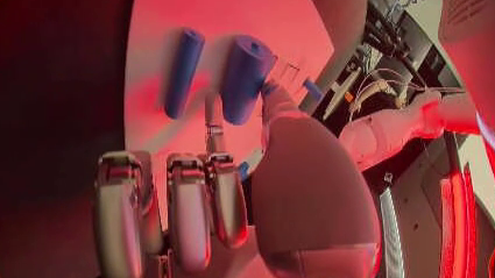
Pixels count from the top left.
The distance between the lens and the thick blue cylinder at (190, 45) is 8.2 cm.
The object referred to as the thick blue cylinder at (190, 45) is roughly 4.9 cm long.
